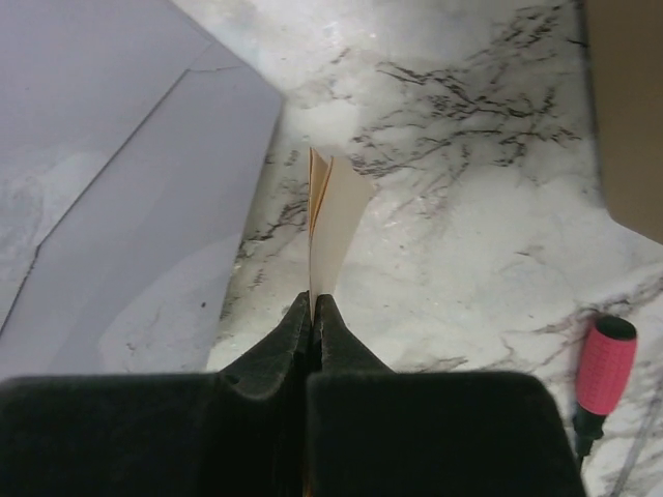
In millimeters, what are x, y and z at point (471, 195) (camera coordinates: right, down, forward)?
(63, -26, 188)

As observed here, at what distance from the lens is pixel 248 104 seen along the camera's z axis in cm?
16.1

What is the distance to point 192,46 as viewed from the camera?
0.15 m

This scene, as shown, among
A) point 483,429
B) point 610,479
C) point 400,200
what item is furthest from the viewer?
point 610,479

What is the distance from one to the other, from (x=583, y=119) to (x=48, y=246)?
0.24 meters

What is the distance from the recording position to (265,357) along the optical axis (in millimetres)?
89

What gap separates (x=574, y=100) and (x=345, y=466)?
20.0 centimetres

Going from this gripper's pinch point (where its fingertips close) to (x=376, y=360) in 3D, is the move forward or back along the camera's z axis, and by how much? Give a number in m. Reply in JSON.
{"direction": "back", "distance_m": 0.061}

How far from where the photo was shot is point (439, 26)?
0.16 m

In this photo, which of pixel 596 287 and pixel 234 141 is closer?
pixel 234 141

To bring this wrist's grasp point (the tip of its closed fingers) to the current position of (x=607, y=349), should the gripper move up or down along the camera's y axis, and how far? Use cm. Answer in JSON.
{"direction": "down", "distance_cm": 3.1}

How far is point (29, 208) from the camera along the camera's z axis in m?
0.17

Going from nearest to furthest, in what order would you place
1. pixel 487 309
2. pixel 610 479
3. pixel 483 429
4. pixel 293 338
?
pixel 483 429, pixel 293 338, pixel 487 309, pixel 610 479

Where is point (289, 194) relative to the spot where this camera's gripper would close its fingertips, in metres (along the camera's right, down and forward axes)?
(-0.014, -0.044, 0.027)

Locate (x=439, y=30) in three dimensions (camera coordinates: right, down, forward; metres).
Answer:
(0.042, -0.088, 0.161)

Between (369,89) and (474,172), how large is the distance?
61mm

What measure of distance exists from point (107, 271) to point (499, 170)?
0.18 m

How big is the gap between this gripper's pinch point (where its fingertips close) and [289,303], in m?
0.05

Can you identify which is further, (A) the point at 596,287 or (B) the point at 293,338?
(A) the point at 596,287

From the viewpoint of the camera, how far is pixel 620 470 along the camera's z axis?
27.4 centimetres

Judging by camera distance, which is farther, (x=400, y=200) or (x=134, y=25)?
(x=400, y=200)

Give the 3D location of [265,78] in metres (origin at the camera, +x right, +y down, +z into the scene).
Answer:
(-0.027, -0.068, 0.159)

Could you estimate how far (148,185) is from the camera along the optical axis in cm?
16.8

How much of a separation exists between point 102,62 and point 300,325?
126 millimetres

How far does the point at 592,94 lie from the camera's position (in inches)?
7.00

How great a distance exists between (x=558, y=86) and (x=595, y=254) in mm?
88

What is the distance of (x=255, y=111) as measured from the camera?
16.2cm
